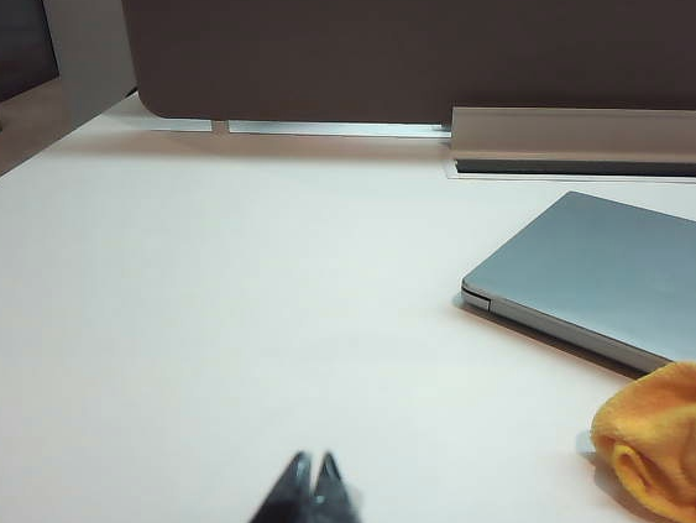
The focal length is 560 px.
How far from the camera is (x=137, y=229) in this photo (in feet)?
1.748

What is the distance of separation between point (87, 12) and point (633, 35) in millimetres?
1831

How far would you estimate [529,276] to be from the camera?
1.347 ft

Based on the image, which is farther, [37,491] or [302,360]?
[302,360]

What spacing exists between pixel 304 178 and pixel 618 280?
14.19 inches

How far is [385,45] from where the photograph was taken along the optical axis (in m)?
0.702

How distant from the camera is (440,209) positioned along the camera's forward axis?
570mm

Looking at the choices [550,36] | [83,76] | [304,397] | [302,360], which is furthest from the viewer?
[83,76]

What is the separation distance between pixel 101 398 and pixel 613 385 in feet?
1.005

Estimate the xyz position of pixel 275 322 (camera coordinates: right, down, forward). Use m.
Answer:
(-0.052, 0.043, 0.401)

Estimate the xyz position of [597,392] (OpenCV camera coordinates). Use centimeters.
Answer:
(15.0, 7.9, 33.5)

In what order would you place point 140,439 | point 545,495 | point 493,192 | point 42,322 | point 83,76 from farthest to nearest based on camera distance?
point 83,76 → point 493,192 → point 42,322 → point 140,439 → point 545,495

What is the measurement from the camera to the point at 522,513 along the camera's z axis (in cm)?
26.6

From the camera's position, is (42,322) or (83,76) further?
(83,76)

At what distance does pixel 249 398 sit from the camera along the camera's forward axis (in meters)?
0.336

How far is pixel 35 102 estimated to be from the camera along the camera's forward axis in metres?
3.402

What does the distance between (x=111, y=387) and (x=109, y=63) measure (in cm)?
195.6

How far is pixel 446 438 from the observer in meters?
0.306

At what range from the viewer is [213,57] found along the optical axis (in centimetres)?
73.1

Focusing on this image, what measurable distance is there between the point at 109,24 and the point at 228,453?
199.4 centimetres

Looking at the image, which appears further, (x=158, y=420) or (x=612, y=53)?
(x=612, y=53)

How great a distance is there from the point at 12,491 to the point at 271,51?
0.583 meters

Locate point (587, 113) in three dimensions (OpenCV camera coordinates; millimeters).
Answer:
(303, -188, 698)
